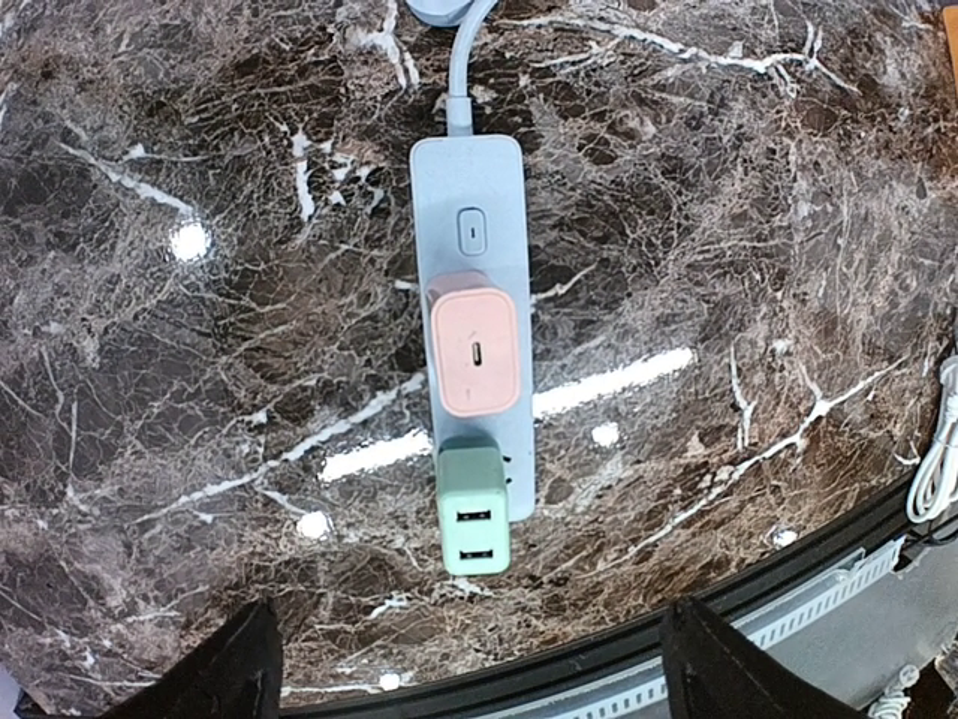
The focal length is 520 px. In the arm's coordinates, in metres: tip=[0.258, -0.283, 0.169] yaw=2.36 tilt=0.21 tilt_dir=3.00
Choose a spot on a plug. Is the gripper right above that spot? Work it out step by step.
Plug: pixel (470, 475)
Going straight down, the gripper lands at: (418, 383)
Gap right in the picture ≈ 0.014 m
Gap up in the picture ≈ -0.016 m
Picture right, in the arm's axes = (cos(yaw), sin(yaw)) = (cos(2.36), sin(2.36)) = (-0.710, 0.704)
Picture up, in the arm's axes = (-sin(yaw), cos(yaw)) = (-0.704, -0.710)
Move = gap right * picture right + gap up * picture up = 0.014 * (-0.710, 0.704) + (-0.016) * (-0.704, -0.710) = (0.001, 0.021) m
Target = tip + move = (0.258, -0.283) + (0.001, 0.021) = (0.259, -0.262) m
Distance to move = sqrt(0.001^2 + 0.021^2) = 0.021 m
Lined up (within 0.02 m)? 0.021 >= 0.02, so no
